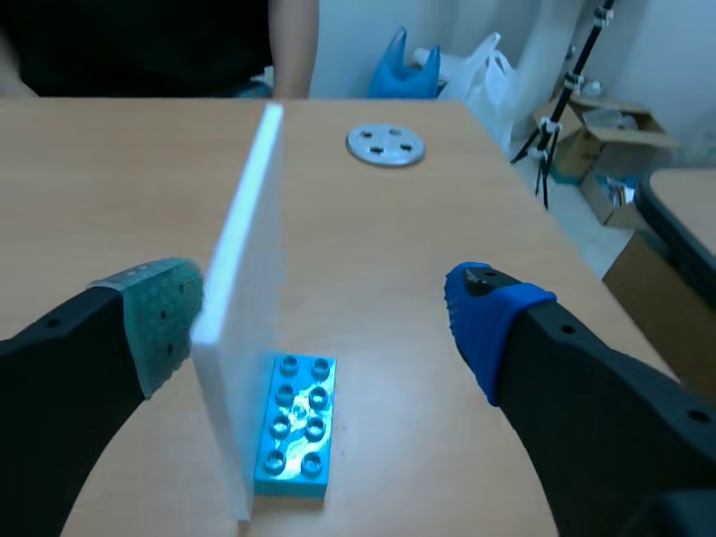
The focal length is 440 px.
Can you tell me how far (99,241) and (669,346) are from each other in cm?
49.2

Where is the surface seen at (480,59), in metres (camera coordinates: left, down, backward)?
(-0.440, -0.787, -1.655)

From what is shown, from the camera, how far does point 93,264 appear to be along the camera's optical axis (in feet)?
0.947

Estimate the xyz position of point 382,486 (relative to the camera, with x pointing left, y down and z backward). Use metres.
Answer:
(-0.008, 0.108, -0.214)

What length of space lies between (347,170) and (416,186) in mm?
65

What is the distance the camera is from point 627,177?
1825 mm

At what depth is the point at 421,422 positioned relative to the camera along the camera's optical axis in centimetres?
24.1

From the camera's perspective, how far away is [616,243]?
1.671m

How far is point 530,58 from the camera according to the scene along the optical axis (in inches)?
69.48

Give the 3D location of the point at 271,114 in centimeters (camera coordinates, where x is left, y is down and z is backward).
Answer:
(3.0, -4.8, -13.8)

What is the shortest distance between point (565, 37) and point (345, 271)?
6.012 ft

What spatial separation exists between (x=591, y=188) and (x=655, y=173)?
5.061ft

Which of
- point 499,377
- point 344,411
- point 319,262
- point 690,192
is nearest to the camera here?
point 499,377

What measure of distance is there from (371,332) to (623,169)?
191.5cm

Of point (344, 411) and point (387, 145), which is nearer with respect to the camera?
point (344, 411)

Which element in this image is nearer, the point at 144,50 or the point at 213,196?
the point at 213,196

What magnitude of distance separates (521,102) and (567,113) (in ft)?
0.736

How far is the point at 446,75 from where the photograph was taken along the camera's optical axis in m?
1.803

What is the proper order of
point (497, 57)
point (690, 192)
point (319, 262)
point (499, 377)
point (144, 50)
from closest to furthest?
point (499, 377), point (319, 262), point (690, 192), point (144, 50), point (497, 57)

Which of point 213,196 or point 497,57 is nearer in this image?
point 213,196

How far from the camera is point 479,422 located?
9.65 inches

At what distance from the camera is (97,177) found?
1.155 feet

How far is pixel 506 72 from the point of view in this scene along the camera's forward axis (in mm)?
1660
